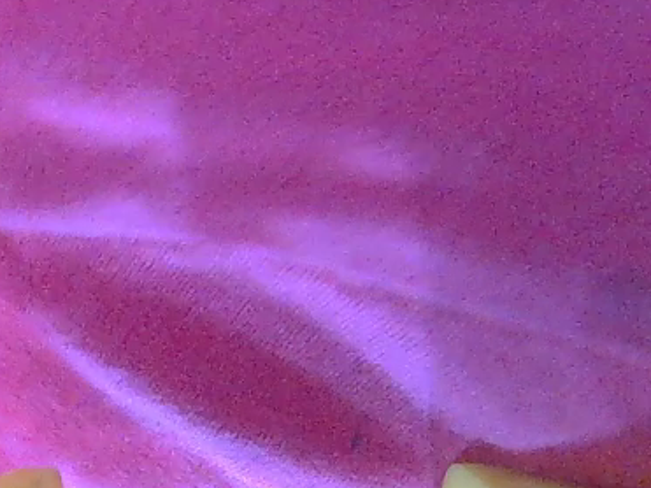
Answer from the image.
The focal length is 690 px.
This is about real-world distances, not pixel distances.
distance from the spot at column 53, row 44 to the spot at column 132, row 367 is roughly 0.045 metres
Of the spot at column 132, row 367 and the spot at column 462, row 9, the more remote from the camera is the spot at column 132, row 367.
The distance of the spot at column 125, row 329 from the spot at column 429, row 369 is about 0.042 metres.
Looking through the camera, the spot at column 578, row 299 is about 0.078 metres away.
